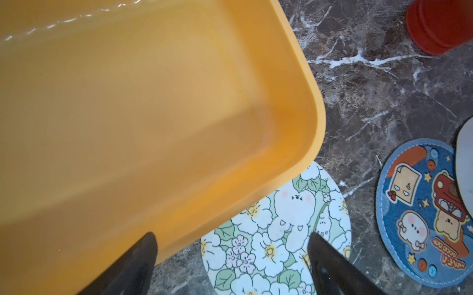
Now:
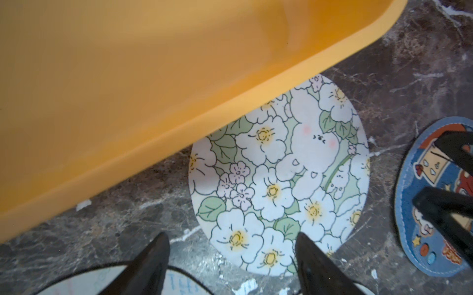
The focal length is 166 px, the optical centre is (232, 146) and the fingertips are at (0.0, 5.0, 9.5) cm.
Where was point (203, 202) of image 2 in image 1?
[217, 276]
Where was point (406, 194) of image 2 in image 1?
[387, 219]
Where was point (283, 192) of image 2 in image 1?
[279, 250]
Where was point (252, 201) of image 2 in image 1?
[255, 264]
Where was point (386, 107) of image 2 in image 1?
[347, 153]
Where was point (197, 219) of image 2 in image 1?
[215, 290]
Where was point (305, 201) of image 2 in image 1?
[299, 251]
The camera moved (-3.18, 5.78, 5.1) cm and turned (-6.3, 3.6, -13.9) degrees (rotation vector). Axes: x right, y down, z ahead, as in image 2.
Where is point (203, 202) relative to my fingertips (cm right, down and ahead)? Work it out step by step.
Same point in image 1: (217, 276)
Lens distortion: small, but non-square pixels can throw off triangulation
Estimated depth ≈ 13.7 cm
Right of the camera ≈ -2.4 cm
Down from the camera ≈ 4.3 cm
Offset = (right, down, depth) - fingertips = (-2.4, 4.3, 13.7) - (0.0, 5.0, 9.5) = (-2.4, -0.7, 4.2) cm
Is that point where the fingertips would close? no
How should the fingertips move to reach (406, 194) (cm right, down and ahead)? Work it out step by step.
Same point in image 1: (387, 219)
Lens distortion: small
Corrected for the turn = (387, 219) rotated by (6.3, -3.6, 13.9) degrees = (344, 225)
Parallax in x = 344 - 406 = -62 px
Pixels from centre = 344 - 232 = 112 px
Depth = (focal length · move right - pixels from centre · move ahead) / parallax = (166 · (-3.18) - 112 · 5.1) / (-62) = (-527.88 - 571.2) / (-62) = -1099.08 / (-62) = 17.7 cm
Right of the camera ≈ 18.6 cm
Down from the camera ≈ 4.8 cm
Offset = (right, down, depth) - fingertips = (18.6, 4.8, 17.7) - (0.0, 5.0, 9.5) = (18.6, -0.2, 8.2) cm
Is that point where the fingertips would close? no
